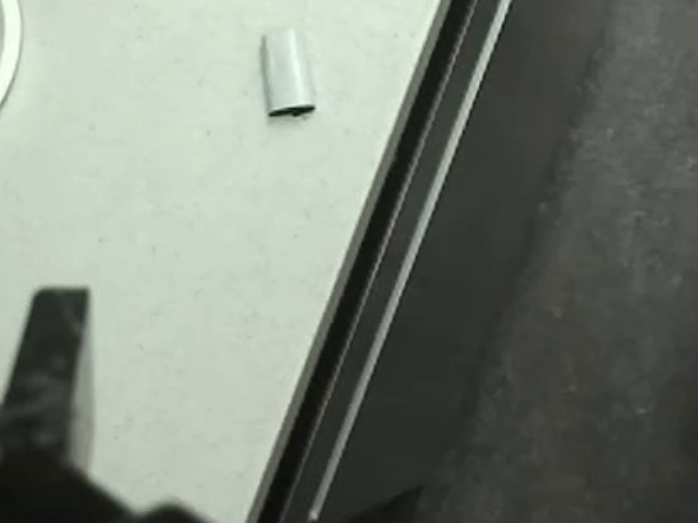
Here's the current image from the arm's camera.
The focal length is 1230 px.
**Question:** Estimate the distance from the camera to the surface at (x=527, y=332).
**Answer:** Depth: 150.8 cm.

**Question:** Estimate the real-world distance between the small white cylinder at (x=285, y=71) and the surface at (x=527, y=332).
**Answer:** My estimate is 82.8 cm.

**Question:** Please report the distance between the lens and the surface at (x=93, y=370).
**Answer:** It's 76.3 cm away.

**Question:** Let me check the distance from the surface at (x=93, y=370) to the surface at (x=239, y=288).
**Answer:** Straight line: 10.8 cm.

